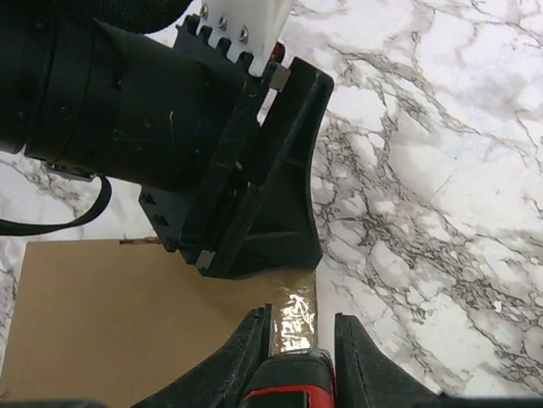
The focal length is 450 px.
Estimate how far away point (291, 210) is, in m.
0.225
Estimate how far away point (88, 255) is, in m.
0.276
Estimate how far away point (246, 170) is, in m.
0.188
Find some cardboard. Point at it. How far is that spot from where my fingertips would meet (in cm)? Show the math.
Where the fingertips would meet: at (310, 325), depth ≈ 14.9 cm
Cardboard: at (114, 317), depth ≈ 26.3 cm
Ahead = object depth − fingertip depth = 26.3 − 14.9 = 11.4 cm
Right of the fingertips ≈ -12.1 cm
Down from the fingertips ≈ 1.1 cm
Distance = √(ahead² + right² + down²) = √(11.4² + (-12.1)² + 1.1²) = 16.7 cm
